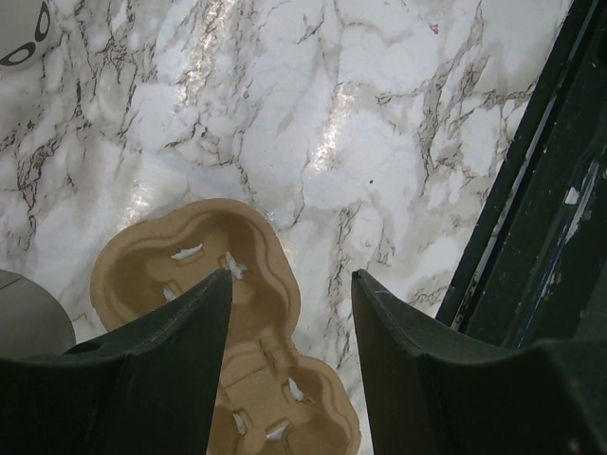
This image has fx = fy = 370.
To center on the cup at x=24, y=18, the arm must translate left.
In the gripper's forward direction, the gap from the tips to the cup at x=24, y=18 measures 0.109 metres.
